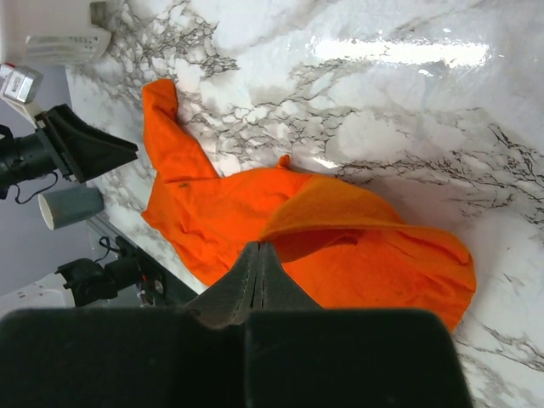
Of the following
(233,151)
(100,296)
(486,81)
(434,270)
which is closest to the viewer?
(486,81)

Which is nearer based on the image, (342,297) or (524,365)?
(524,365)

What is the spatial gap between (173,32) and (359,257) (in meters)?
0.36

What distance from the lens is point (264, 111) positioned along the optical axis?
362mm

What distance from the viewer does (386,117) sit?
0.28 m

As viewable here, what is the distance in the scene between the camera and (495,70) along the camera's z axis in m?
0.22

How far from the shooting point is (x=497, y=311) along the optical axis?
258 mm

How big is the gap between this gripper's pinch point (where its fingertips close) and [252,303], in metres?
0.07

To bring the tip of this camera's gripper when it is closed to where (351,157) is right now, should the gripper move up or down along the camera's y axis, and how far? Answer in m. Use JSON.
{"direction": "up", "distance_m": 0.064}

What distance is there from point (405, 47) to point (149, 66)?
0.38 meters

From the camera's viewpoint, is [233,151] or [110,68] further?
[110,68]

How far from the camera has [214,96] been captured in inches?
16.16

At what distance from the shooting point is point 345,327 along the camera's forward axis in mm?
33

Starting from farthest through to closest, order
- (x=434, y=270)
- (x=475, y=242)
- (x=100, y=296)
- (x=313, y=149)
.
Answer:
(x=100, y=296) > (x=313, y=149) > (x=434, y=270) > (x=475, y=242)

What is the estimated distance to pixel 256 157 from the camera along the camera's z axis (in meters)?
0.39

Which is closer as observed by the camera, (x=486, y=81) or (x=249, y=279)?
(x=249, y=279)

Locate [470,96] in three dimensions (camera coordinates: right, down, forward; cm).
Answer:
(13.7, -7.6, 23.1)

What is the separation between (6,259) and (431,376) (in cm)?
101.0

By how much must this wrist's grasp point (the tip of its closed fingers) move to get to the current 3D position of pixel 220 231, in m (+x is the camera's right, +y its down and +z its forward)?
(-0.063, 0.014, 0.282)

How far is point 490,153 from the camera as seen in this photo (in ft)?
0.76

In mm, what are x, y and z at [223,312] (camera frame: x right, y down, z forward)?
(-12, 24, 76)

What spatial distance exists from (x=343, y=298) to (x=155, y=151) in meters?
0.32

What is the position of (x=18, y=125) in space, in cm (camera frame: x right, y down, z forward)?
(-55.1, -17.3, 70.9)

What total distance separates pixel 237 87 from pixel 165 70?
149 millimetres

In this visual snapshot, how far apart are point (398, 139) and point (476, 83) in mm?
67

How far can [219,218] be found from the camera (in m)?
0.42

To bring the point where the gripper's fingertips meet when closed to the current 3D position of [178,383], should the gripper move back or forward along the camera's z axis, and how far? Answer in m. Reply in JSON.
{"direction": "back", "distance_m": 0.112}
